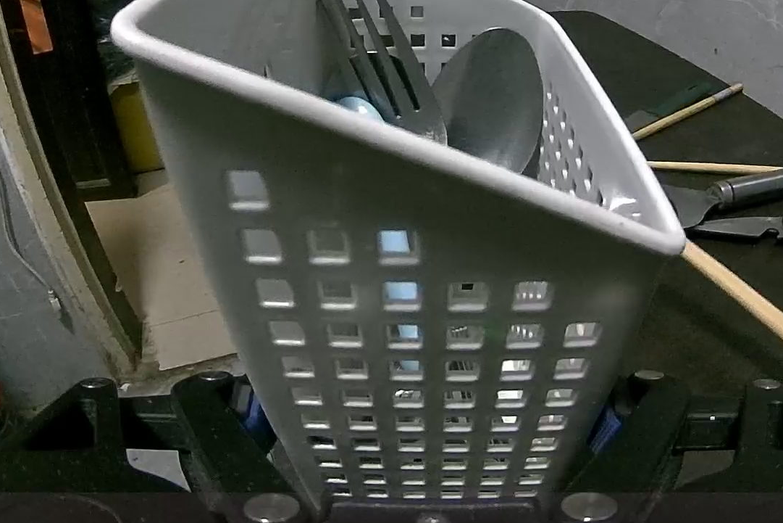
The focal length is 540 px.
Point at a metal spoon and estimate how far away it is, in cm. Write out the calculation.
Position in the image: (487, 88)
Edge pixels: (441, 72), (541, 112)
Span in the image = sqrt((541 - 441)**2 + (112 - 72)**2) = 108 px
Real span ~ 3.2 cm
Depth = focal length * real span / span in the image = 540 * 3.2 / 108 = 16.0 cm
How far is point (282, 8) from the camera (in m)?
0.13
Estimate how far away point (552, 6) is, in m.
0.75
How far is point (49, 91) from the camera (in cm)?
130.6
